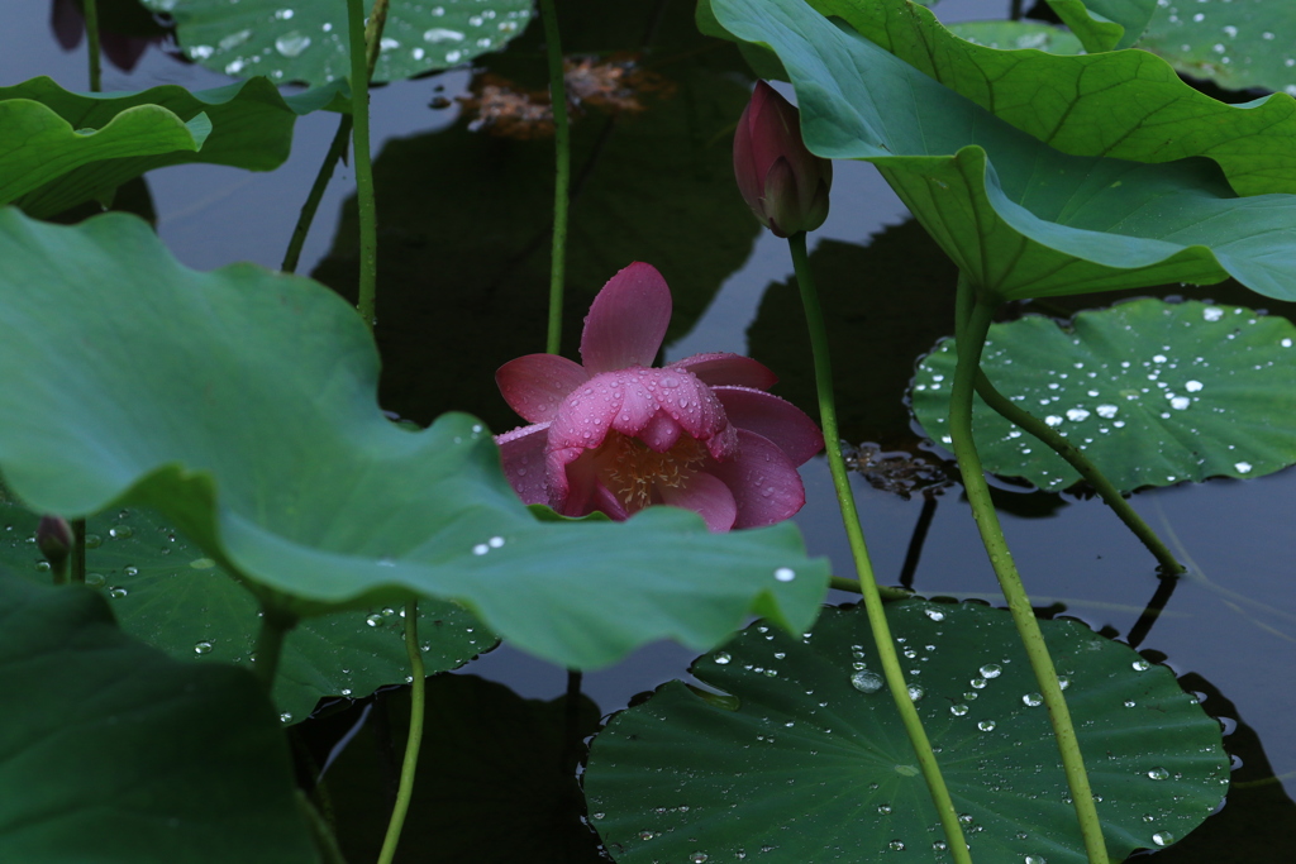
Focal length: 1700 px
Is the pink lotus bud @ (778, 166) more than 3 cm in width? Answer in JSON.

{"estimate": true}

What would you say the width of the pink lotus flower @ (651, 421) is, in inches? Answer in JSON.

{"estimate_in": 7.1}

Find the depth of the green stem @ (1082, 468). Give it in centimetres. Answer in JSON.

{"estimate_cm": 101.1}

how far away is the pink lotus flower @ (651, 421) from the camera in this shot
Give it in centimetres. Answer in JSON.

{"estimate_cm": 89.3}

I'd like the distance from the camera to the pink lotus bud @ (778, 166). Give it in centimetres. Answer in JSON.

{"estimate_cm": 91.3}

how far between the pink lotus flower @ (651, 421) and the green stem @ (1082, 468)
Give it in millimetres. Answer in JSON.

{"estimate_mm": 284}

